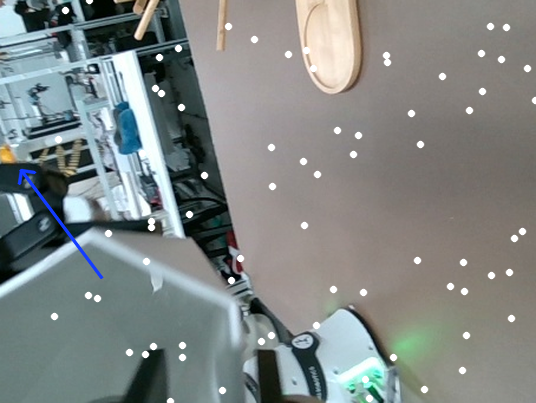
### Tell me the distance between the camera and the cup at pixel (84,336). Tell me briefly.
0.163 m from the camera.

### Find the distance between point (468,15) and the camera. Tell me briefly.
Close to 0.479 m.

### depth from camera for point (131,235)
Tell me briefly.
0.182 m or so.

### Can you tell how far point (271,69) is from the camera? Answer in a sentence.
The camera is 0.923 m from point (271,69).

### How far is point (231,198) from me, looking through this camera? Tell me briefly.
Somewhere near 1.468 m.

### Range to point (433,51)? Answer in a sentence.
That's 0.535 m.

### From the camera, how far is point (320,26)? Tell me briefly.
0.701 m from the camera.

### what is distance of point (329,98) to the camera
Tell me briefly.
Roughly 0.761 m.

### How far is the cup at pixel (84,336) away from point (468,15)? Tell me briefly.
Roughly 0.480 m in a straight line.

